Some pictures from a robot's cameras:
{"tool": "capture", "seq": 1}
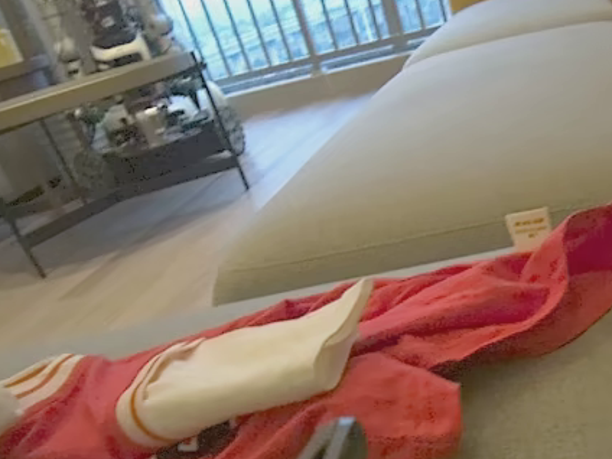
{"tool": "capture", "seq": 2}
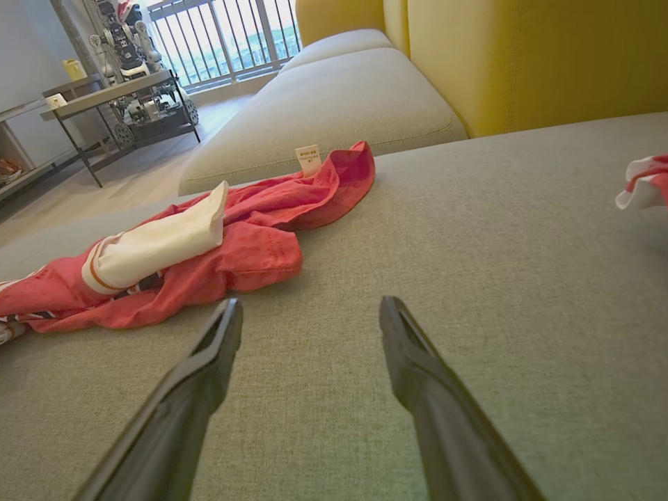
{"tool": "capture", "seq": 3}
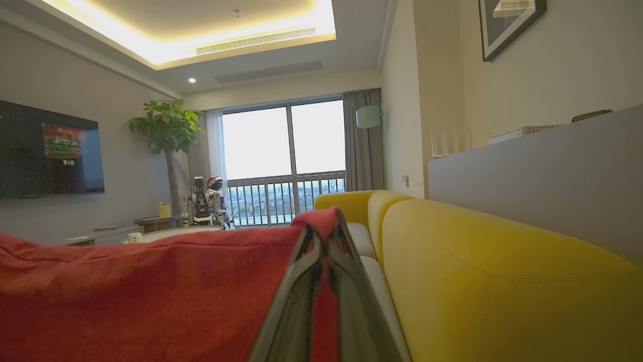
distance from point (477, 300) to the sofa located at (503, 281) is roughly 4.9 centimeters
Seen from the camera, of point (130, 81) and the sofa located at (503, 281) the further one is point (130, 81).
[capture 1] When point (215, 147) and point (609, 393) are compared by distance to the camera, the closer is point (609, 393).
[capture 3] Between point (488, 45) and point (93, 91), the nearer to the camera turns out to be point (488, 45).
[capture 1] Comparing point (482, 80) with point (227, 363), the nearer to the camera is point (227, 363).
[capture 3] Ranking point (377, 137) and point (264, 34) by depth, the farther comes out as point (377, 137).
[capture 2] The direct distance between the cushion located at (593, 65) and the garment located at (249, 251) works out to 53.1 centimeters.
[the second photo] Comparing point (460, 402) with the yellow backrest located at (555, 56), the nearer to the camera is point (460, 402).
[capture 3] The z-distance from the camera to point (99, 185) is 238.3 centimeters.
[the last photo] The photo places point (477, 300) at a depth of 37.1 centimeters.
